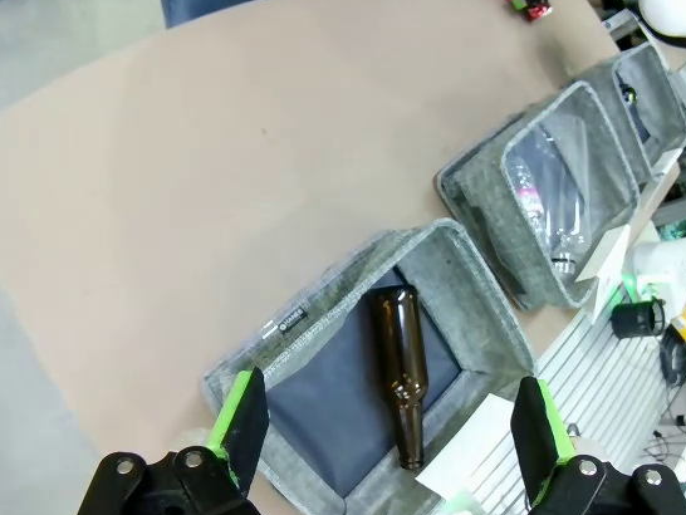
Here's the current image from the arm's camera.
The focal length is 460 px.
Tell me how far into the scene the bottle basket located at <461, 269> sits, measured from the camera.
About 46.8 centimetres.
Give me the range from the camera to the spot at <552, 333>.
Somewhere near 61.3 centimetres.
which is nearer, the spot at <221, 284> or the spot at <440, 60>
The spot at <221, 284>.
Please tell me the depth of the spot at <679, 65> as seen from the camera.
Looks like 135.8 centimetres.
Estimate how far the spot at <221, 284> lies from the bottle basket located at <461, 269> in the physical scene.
roughly 24.8 centimetres
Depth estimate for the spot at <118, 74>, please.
43.6 centimetres from the camera.
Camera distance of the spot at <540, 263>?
It's roughly 49.9 centimetres from the lens.
